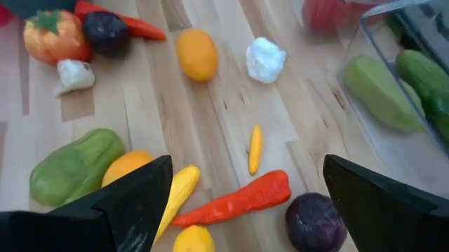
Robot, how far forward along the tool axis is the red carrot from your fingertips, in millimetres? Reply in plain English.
114mm from the fingertips.
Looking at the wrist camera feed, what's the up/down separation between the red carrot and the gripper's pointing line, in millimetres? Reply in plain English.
Just 110mm down.
